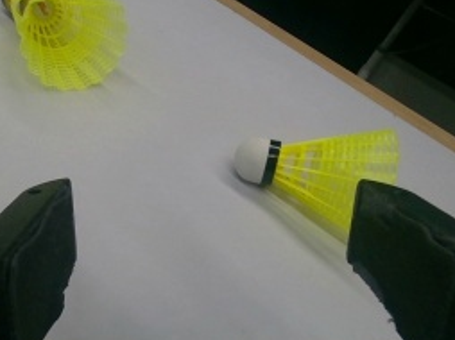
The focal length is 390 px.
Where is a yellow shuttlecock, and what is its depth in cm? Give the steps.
Location: (63, 8)
Endpoints: (22, 41), (120, 4)
Size in pixels = sqrt((120 - 22)**2 + (41 - 4)**2) = 105 px
Real size ~ 6.5 cm
Depth = focal length * real size / size in pixels = 390 * 6.5 / 105 = 24.1 cm
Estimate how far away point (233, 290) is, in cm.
17.6
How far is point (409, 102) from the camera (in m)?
1.566
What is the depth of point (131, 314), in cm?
15.4
